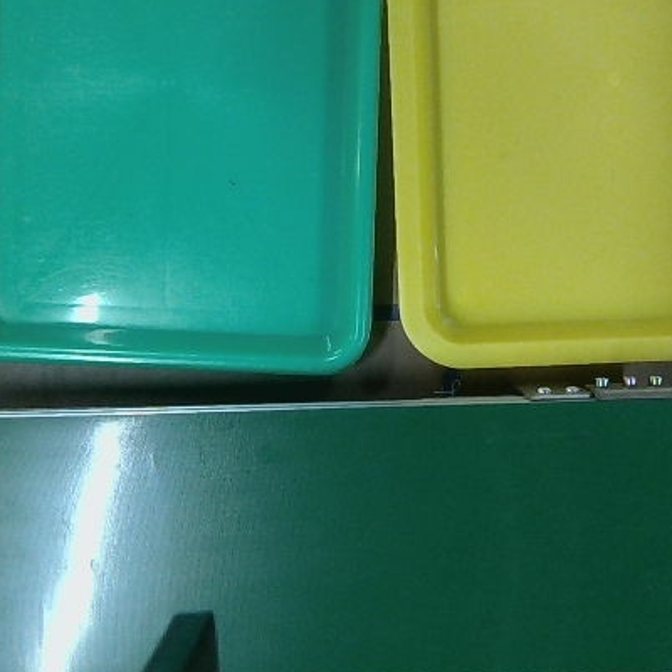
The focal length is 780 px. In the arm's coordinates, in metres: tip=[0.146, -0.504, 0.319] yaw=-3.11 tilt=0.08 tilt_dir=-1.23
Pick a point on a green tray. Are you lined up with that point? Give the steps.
Green tray: pixel (158, 108)
Where the gripper would land: (428, 446)
Offset right in the image ≈ -0.158 m
Offset up in the image ≈ 0.197 m
Image right, in the arm's axes = (cos(yaw), sin(yaw)) = (cos(-3.11), sin(-3.11)) = (-1.000, -0.032)
Image up, in the arm's axes = (-sin(yaw), cos(yaw)) = (0.032, -1.000)
Move = offset right × image right + offset up × image up = -0.158 × (-1.000, -0.032) + 0.197 × (0.032, -1.000) = (0.164, -0.192) m
Target = tip + move = (0.146, -0.504) + (0.164, -0.192) = (0.310, -0.696) m
Distance to move = √(0.164² + (-0.192)²) = 0.253 m
Lined up (within 0.02 m)? 0.253 ≥ 0.02, so no
